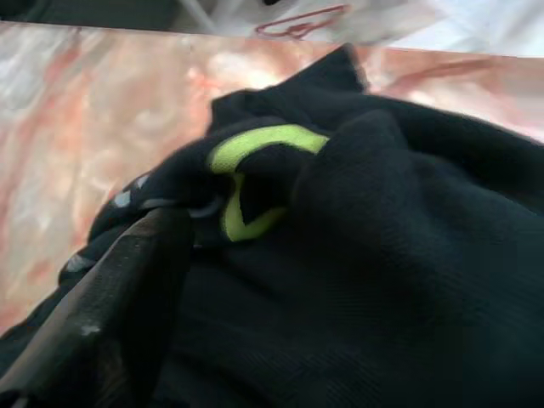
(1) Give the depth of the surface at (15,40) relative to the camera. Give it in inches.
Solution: 19.1 in
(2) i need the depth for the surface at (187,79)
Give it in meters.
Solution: 0.301 m
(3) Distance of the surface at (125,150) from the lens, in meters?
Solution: 0.302 m
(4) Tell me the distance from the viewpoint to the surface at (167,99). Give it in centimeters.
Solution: 30.3 cm
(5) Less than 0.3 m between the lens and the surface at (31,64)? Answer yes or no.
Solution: no
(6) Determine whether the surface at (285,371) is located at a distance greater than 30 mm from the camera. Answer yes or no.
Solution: yes
